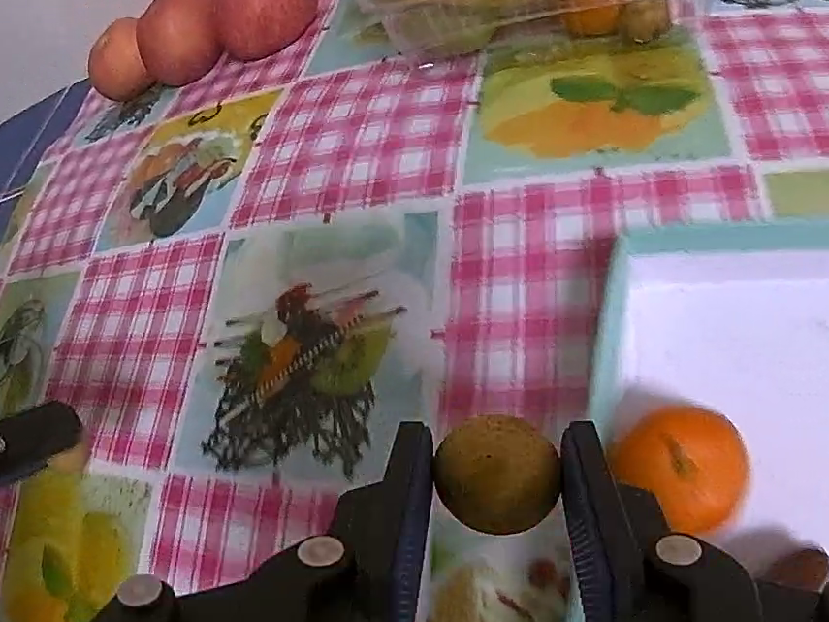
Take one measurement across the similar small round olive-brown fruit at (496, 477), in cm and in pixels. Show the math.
Real size ≈ 2.5 cm
Edges: (496, 414), (496, 537)
Size in the image = 537 - 414 = 123 px
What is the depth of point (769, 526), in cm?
15.2
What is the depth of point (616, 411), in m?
0.176
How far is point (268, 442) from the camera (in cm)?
21.7
